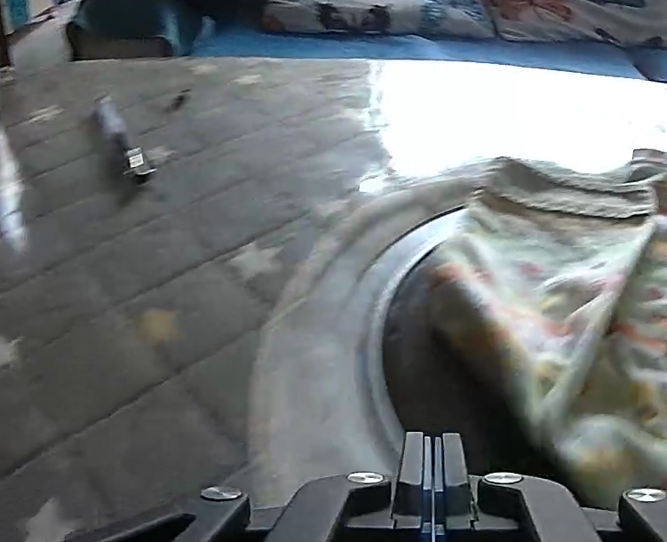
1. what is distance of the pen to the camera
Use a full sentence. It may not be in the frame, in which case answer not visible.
The pen sits 40.9 cm from the camera.
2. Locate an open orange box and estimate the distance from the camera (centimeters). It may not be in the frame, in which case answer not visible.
not visible
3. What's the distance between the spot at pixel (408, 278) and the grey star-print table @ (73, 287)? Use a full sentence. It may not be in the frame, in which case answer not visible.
The estimated distance from the grey star-print table @ (73, 287) to the spot at pixel (408, 278) is 16.3 cm.
